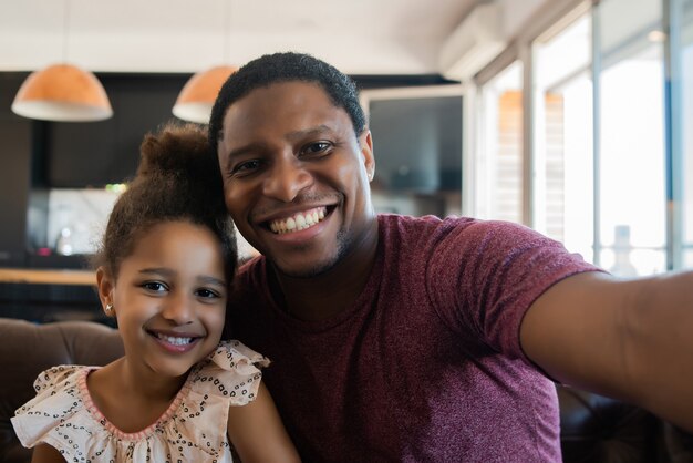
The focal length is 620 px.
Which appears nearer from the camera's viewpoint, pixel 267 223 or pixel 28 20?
pixel 267 223

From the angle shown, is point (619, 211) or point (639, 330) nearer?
point (639, 330)

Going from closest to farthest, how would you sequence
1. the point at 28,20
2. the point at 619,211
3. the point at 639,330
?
the point at 639,330, the point at 619,211, the point at 28,20

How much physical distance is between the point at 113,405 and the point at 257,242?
0.44m

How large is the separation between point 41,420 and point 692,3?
8.73 ft

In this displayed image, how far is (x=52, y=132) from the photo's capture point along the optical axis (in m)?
6.17

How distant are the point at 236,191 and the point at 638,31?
2537 mm

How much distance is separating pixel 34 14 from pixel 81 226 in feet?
6.94

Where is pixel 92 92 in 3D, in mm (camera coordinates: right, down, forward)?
(-1504, -822, 3648)

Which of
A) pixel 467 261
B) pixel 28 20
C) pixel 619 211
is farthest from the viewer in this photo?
pixel 28 20

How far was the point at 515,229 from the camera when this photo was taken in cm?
82

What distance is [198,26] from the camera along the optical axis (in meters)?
5.36

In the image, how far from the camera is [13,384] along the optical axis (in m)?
1.43

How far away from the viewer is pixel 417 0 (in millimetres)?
4727

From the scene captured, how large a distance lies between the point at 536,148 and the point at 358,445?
3.51 m

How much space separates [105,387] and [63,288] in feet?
8.74

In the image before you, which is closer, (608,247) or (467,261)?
(467,261)

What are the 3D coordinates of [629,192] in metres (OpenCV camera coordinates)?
(1.38, -0.19, 3.01)

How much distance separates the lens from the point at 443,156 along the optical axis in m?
5.85

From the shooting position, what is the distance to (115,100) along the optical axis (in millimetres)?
6074

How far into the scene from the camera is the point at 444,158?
585 centimetres

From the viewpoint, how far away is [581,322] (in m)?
0.63

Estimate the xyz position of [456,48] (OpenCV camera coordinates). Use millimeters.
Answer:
(893, -1486, 5000)
